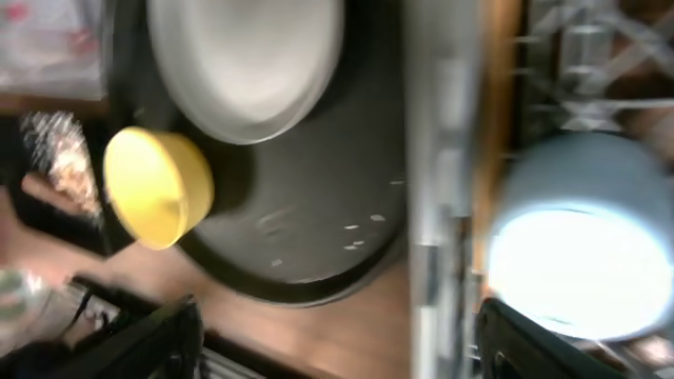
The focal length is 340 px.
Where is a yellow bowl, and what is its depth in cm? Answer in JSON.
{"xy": [158, 175], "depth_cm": 36.9}
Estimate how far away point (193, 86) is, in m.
0.32
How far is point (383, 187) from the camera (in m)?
0.26
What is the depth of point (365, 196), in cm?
26.8
